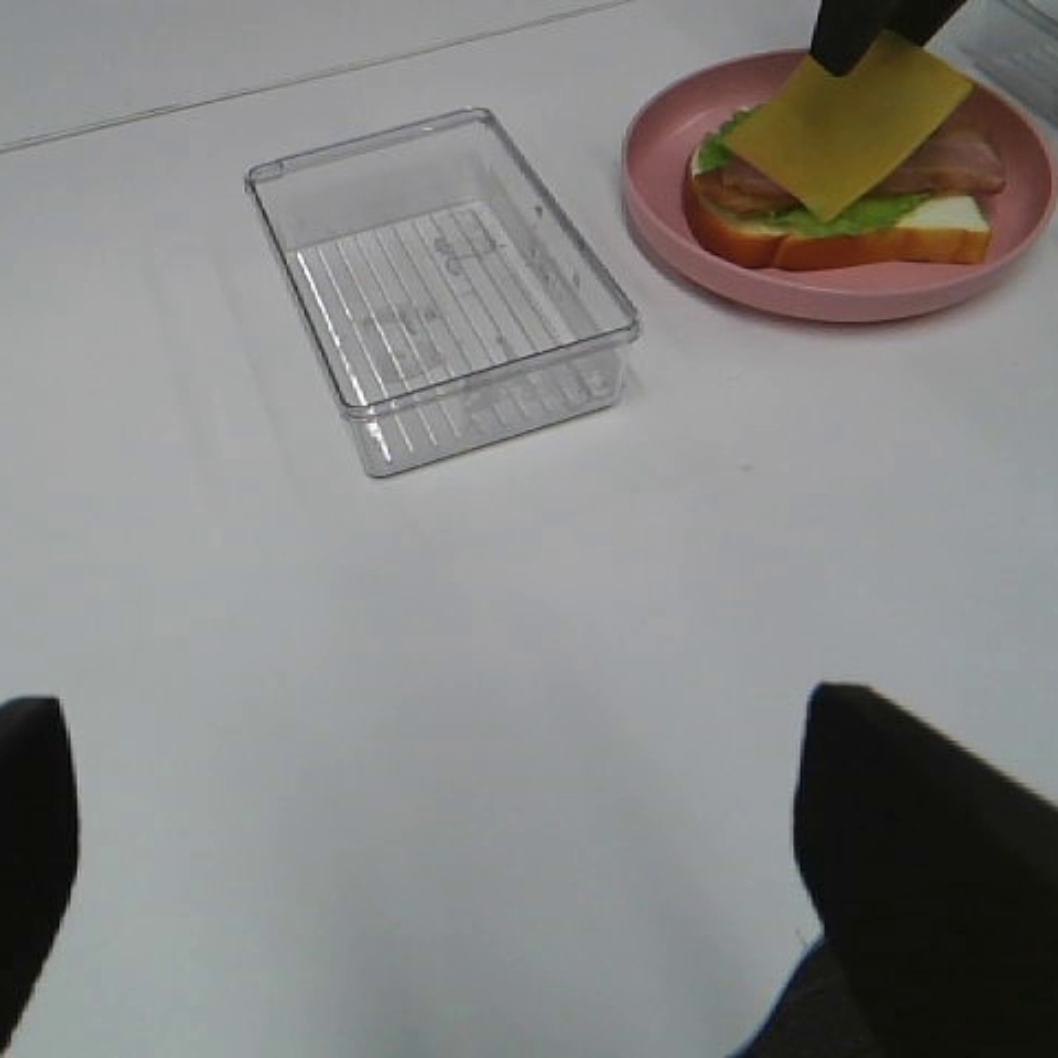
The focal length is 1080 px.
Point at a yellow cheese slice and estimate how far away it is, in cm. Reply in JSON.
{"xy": [829, 133], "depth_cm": 52.4}
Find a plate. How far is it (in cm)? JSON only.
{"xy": [668, 126], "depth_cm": 60.5}
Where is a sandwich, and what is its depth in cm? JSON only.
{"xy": [924, 214], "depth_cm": 52.3}
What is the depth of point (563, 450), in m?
0.48
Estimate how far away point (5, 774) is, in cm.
10.1
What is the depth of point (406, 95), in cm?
67.5
